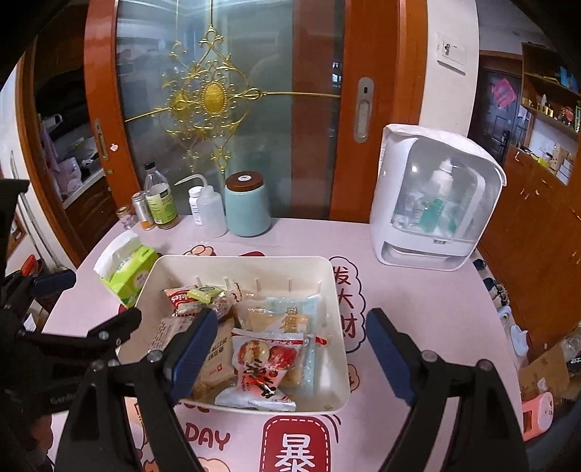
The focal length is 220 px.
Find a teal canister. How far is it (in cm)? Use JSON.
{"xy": [245, 194], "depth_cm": 45.6}
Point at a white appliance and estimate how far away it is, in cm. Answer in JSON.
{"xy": [438, 187], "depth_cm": 34.6}
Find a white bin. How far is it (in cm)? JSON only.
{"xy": [307, 276], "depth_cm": 38.7}
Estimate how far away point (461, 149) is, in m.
0.277
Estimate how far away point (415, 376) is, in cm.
6.4
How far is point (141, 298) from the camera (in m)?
0.291
